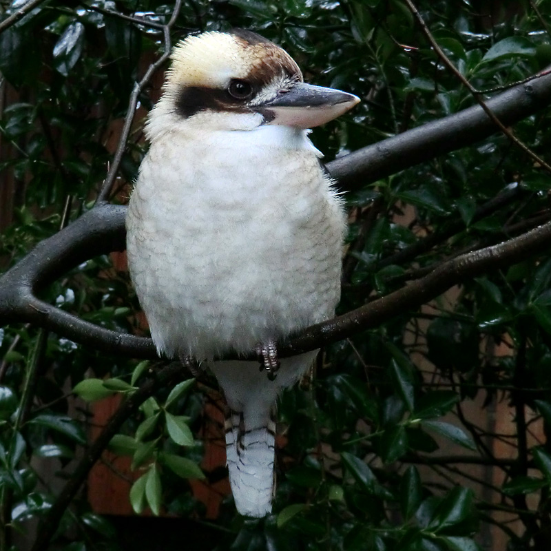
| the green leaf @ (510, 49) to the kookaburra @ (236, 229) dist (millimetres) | 288 |
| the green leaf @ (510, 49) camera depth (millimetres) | 1072 |
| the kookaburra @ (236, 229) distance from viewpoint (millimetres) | 975 |
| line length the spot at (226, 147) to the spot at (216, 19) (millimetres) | 289 |
